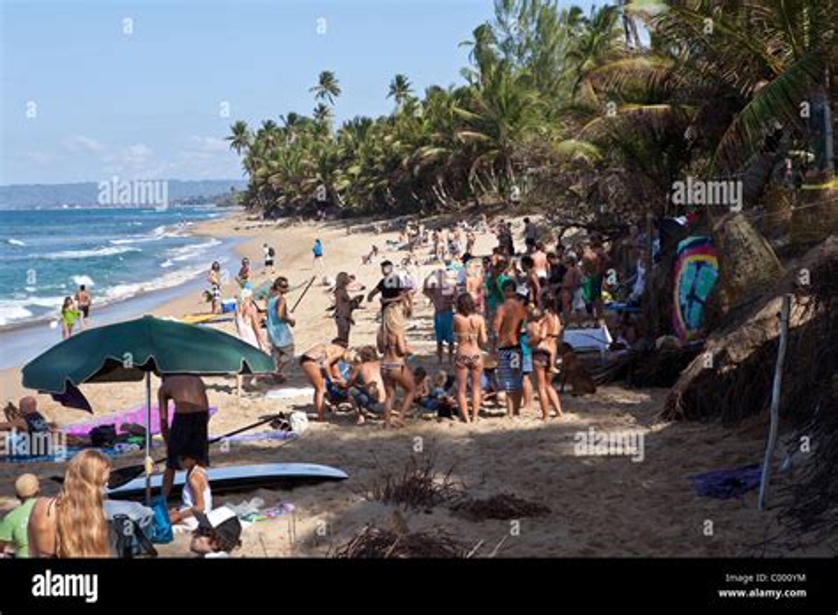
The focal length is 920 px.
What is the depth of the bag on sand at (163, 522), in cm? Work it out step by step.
Edge pixels: (162, 495), (162, 544)
Physical size: about 36.7 cm
Apparent size = 544 - 495 = 49 px
Depth = focal length * physical size / apparent size = 920 * 36.7 / 49 = 689.1 cm
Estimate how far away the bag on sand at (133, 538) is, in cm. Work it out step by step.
Edge pixels: (113, 548), (156, 548)
Physical size: about 28.1 cm
Apparent size = 156 - 113 = 43 px
Depth = focal length * physical size / apparent size = 920 * 28.1 / 43 = 601.2 cm
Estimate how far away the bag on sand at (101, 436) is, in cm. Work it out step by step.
Edge pixels: (89, 436), (117, 436)
Physical size: about 31.7 cm
Apparent size = 117 - 89 = 28 px
Depth = focal length * physical size / apparent size = 920 * 31.7 / 28 = 1041.6 cm
